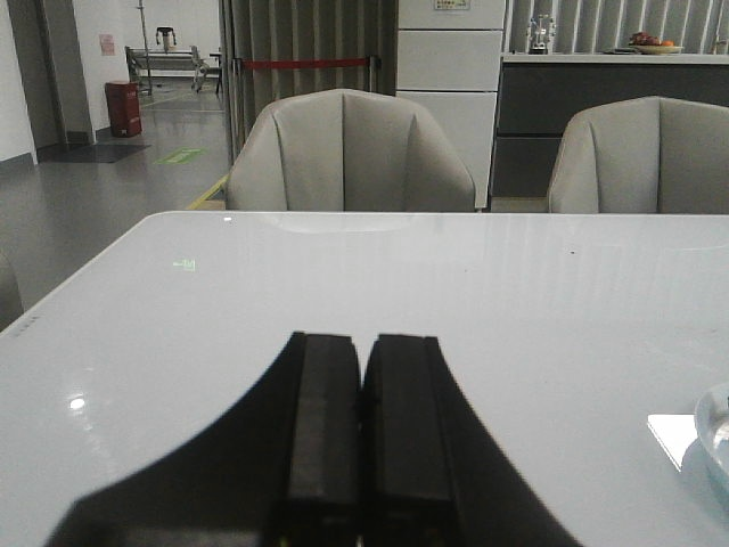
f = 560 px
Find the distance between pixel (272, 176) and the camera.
44.1 inches
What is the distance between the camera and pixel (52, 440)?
15.6 inches
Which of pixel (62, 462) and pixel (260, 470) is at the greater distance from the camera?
pixel (62, 462)
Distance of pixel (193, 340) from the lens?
20.8 inches
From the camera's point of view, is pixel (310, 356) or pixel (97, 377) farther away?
pixel (97, 377)
